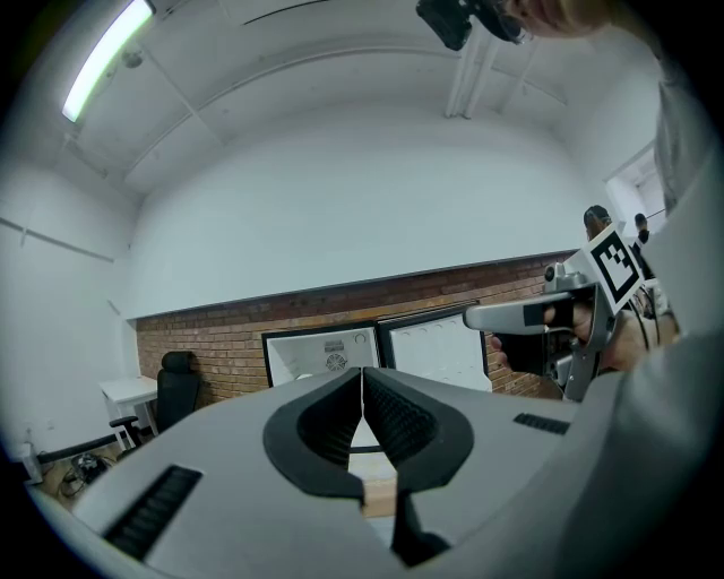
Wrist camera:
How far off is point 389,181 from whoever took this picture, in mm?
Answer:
906 millimeters
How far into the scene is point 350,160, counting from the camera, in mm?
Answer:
948 millimeters
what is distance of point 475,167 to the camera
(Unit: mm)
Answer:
895 millimeters
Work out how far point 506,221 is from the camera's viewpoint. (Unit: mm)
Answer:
834 millimeters
